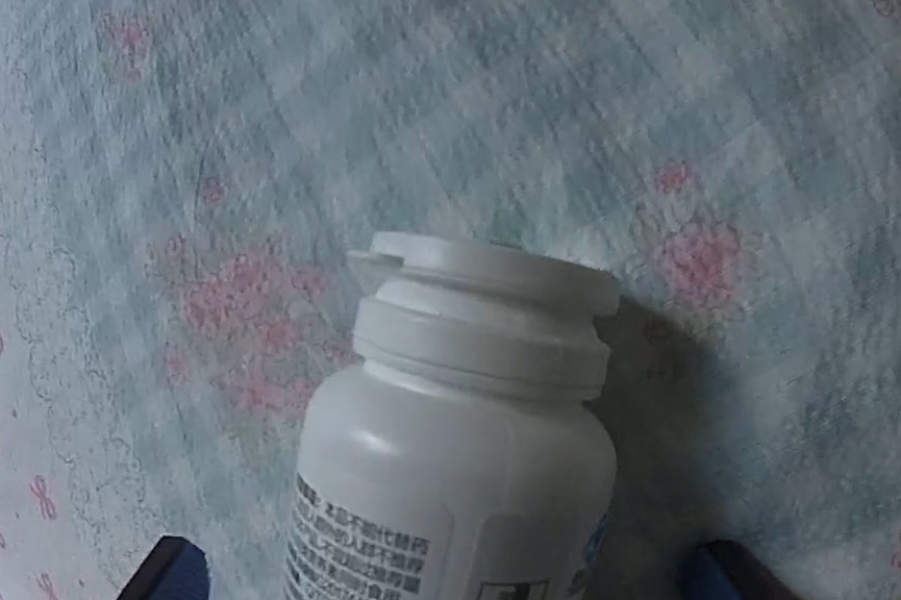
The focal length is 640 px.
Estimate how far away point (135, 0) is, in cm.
15.4
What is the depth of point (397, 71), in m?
0.121
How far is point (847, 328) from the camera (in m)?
0.090
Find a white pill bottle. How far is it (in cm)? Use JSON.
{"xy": [453, 477], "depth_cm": 7.8}
